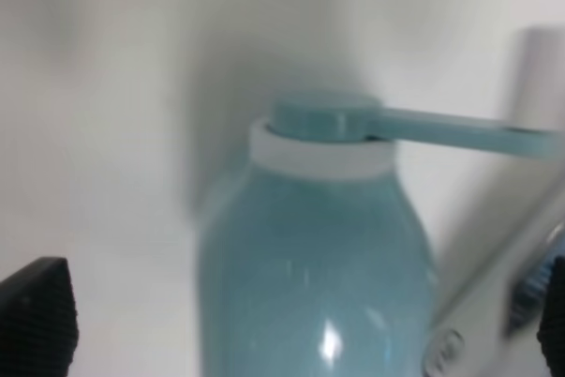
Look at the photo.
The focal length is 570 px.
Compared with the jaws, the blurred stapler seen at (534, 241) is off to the right.
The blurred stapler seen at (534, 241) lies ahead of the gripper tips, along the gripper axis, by 69 mm.
